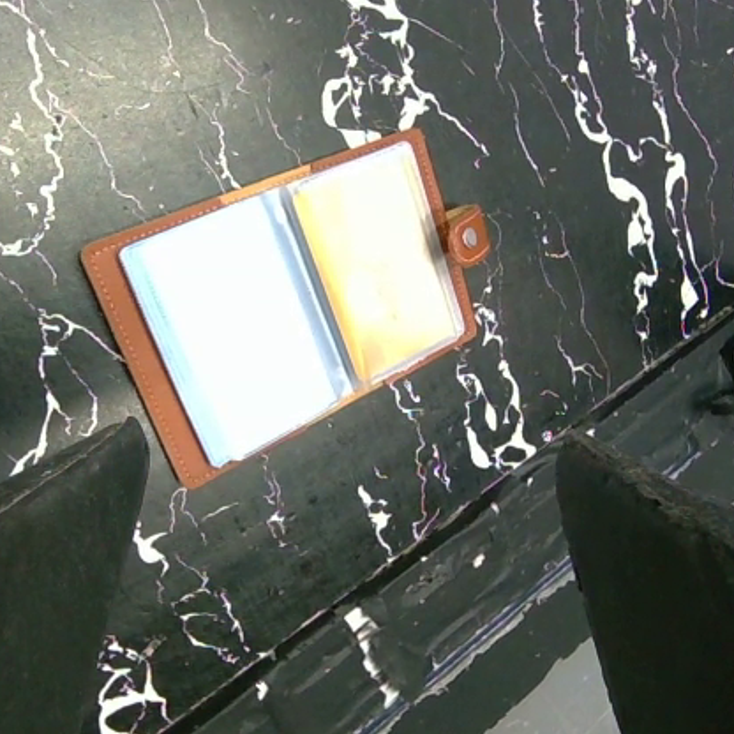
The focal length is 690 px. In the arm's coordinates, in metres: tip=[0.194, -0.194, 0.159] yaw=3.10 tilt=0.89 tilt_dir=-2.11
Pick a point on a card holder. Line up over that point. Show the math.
Card holder: at (256, 318)
Going straight down, the gripper lands at: (173, 362)
Gap right in the image ≈ 0.033 m
Gap up in the image ≈ 0.015 m
Image right, in the arm's axes = (cos(yaw), sin(yaw)) = (cos(3.10), sin(3.10)) = (-0.999, 0.042)
Image up, in the arm's axes = (-sin(yaw), cos(yaw)) = (-0.042, -0.999)
Move = gap right * image right + gap up * image up = 0.033 * (-0.999, 0.042) + 0.015 * (-0.042, -0.999) = (-0.034, -0.014) m
Goal = tip + move = (0.194, -0.194) + (-0.034, -0.014) = (0.160, -0.208) m
Length of the move = sqrt((-0.034)^2 + (-0.014)^2) = 0.037 m
Already lined up (within 0.02 m)? 0.037 >= 0.02, so no
